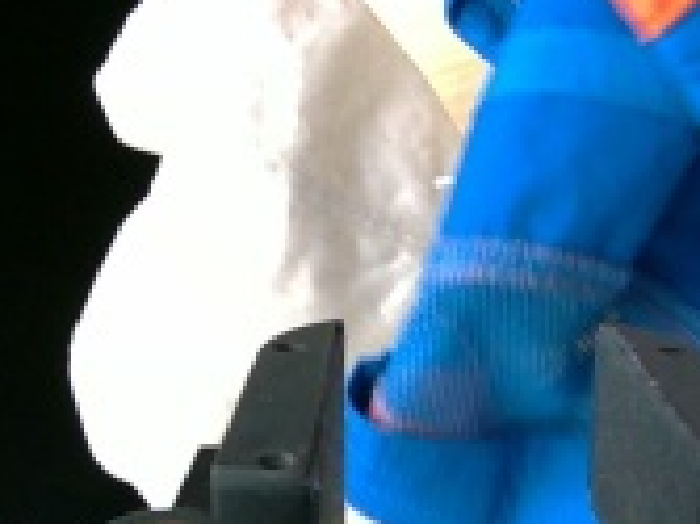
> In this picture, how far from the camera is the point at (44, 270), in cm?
Looks like 127.8 centimeters.
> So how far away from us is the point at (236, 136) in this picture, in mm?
Looks like 327 millimeters.
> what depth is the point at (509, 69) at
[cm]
18.8 centimeters from the camera.
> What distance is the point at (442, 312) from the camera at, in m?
0.187 meters from the camera.
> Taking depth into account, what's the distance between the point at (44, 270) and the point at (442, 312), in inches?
They're about 46.3 inches apart.
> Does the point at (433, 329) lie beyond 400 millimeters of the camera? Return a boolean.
False
